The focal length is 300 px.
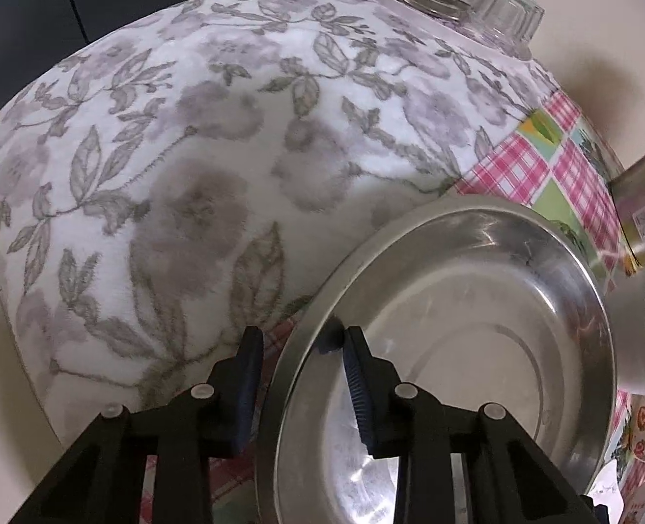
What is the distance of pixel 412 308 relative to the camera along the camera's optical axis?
138mm

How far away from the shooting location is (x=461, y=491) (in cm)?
11.5

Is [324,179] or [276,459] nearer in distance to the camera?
[276,459]

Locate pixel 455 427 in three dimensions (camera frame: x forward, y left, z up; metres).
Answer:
(0.068, -0.037, -0.046)

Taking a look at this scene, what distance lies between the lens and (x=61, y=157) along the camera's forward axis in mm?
136

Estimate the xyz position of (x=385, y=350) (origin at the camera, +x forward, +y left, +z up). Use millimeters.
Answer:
(132, -29, -40)

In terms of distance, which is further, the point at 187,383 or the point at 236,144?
the point at 236,144

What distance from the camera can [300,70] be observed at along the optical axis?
7.37 inches

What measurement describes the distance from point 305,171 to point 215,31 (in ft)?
0.577

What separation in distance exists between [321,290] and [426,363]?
6.9 cm

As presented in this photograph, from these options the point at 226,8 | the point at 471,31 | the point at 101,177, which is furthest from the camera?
the point at 471,31

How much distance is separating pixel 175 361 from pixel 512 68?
0.452 m

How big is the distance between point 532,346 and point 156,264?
0.216 meters

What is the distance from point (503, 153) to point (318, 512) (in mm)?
261

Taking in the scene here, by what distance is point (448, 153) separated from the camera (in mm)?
184

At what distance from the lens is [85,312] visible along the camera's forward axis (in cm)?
11.5

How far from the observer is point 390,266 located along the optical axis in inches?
4.86

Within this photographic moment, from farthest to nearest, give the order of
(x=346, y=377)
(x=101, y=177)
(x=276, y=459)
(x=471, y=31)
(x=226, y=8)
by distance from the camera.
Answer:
(x=471, y=31) > (x=226, y=8) > (x=101, y=177) > (x=346, y=377) > (x=276, y=459)

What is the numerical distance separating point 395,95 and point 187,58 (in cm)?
16.3

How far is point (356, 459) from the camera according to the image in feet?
0.376

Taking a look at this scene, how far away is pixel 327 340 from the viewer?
113 millimetres

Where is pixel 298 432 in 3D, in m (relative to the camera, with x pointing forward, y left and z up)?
(0.105, 0.008, -0.067)
